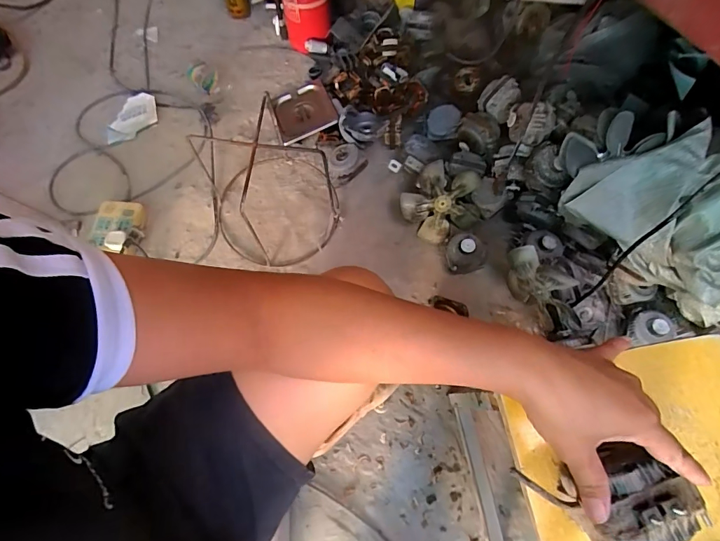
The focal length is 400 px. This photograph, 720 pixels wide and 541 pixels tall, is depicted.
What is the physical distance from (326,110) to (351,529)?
3.040 feet

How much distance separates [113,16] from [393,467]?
4.470 ft

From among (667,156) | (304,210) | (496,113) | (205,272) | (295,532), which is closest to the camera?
(205,272)

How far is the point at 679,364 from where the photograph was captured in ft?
1.304

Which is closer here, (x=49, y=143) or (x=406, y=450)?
(x=406, y=450)

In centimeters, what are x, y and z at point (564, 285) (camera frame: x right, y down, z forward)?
(37.2, 2.7, 72.9)

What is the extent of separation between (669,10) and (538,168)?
1.187 feet

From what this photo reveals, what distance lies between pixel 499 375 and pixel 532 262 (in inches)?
22.69

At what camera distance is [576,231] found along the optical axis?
0.820 m

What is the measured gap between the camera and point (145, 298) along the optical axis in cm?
24.4

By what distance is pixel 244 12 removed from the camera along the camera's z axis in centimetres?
114.7

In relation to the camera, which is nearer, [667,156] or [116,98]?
[667,156]

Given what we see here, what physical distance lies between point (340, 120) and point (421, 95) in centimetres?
20.1

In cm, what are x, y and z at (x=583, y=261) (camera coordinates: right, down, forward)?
(45.4, -1.8, 81.7)

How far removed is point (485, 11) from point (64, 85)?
115.4 centimetres

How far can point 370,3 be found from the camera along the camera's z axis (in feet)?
3.909

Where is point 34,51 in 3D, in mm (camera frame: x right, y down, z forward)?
(-866, -582, 1067)

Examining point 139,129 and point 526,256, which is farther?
point 139,129

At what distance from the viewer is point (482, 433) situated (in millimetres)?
798

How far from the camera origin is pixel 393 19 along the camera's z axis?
1.233m

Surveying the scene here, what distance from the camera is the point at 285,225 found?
0.931 m

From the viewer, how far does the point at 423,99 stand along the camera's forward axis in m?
0.945

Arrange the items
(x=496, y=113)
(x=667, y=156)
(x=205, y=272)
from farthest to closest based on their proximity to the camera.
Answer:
1. (x=496, y=113)
2. (x=667, y=156)
3. (x=205, y=272)
